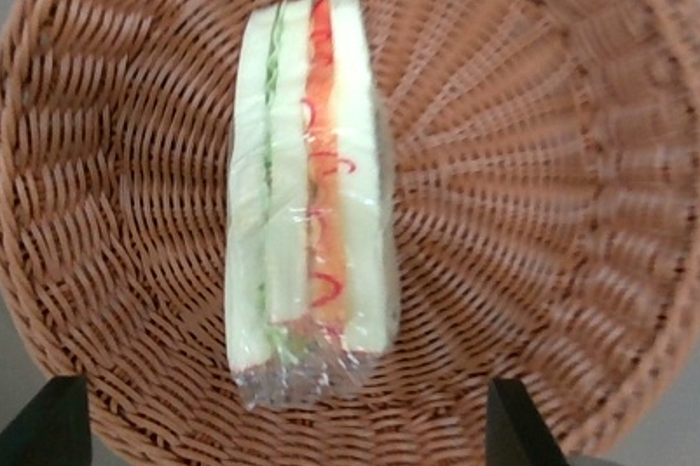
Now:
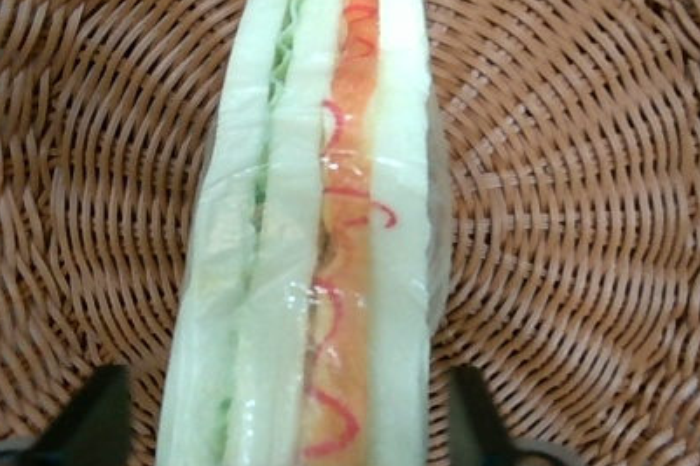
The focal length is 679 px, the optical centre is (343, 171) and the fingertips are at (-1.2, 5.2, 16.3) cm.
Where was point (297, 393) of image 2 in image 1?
[303, 271]
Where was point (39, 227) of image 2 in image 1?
[114, 220]
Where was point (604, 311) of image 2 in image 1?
[532, 226]
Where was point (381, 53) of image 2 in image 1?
[336, 62]
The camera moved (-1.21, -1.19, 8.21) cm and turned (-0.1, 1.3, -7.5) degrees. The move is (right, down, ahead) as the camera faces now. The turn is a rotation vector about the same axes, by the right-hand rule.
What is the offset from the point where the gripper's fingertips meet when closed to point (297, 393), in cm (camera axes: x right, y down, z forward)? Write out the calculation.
Match in image 1: (303, 271)
Lens distortion: small
Without the rotation = (303, 271) rotated by (0.1, -1.3, 7.5) degrees = (275, 263)
Shift in y = 263 − 393 = -130 px
Pixels from centre = 263 − 171 = 92 px
Depth = (focal length × move down − pixels from centre × move ahead) / shift = (679 × (-1.19) − 92 × 8.21) / (-130) = (-808.01 − 755.32) / (-130) = -1563.33 / (-130) = 12.0 cm
Right of the camera = (x − centre x) × depth / focal length = (297 − 343) × 12.0 / 679 = -0.8 cm
Down from the camera = (y − centre y) × depth / focal length = (393 − 171) × 12.0 / 679 = 3.9 cm
Offset = (right, down, depth) − fingertips = (-0.8, 3.9, 12.0) − (-1.2, 5.2, 16.3) = (0.4, -1.3, -4.3) cm
Between the fingers? no
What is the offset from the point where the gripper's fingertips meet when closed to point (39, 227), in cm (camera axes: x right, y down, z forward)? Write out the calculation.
Match in image 1: (114, 220)
Lens distortion: small
Without the rotation = (114, 220) rotated by (0.1, -1.3, 7.5) degrees = (92, 188)
Shift in x = 92 − 39 = 53 px
Pixels from centre = 92 − 343 = -251 px
Depth = (focal length × move right − pixels from centre × move ahead) / shift = (679 × (-1.21) − (-251) × 8.21) / 53 = (-821.59 − (-2060.71)) / 53 = 1239.12 / 53 = 23.4 cm
Right of the camera = (x − centre x) × depth / focal length = (39 − 343) × 23.4 / 679 = -10.5 cm
Down from the camera = (y − centre y) × depth / focal length = (227 − 171) × 23.4 / 679 = 1.9 cm
Offset = (right, down, depth) − fingertips = (-10.5, 1.9, 23.4) − (-1.2, 5.2, 16.3) = (-9.3, -3.3, 7.1) cm
Between the fingers? no
